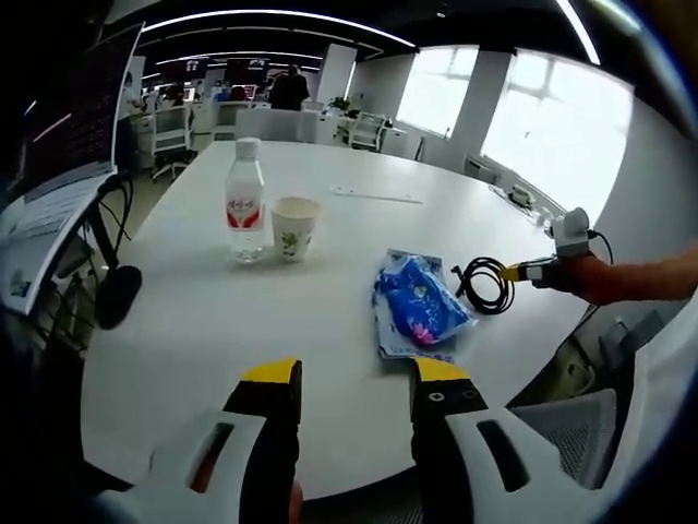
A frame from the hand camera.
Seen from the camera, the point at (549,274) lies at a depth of 26.7 centimeters.
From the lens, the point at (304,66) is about 408.8 centimeters away.
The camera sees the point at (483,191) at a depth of 118.5 centimeters.
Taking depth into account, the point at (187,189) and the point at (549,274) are 77.1 centimeters apart.
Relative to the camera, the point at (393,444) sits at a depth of 16.8 centimeters.
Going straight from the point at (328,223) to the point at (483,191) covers 114.9 centimeters.
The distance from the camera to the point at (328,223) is 45.1 centimeters.
